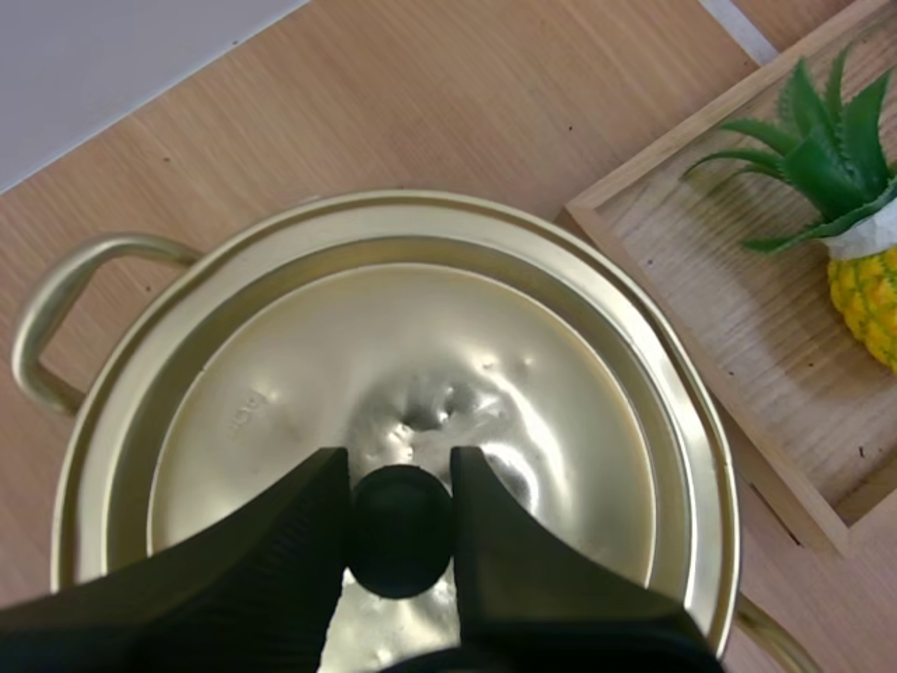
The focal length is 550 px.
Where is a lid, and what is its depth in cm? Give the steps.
Pixel: (387, 325)
Endpoints: (100, 375), (722, 436)
Size in the image = sqrt((722 - 100)^2 + (436 - 375)^2) = 625 px
True size ≈ 16.6 cm
Distance from the camera = focal length * true size / size in the image = 550 * 16.6 / 625 = 14.6 cm
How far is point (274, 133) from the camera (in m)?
0.234
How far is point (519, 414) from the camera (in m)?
0.147
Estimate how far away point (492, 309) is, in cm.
15.1
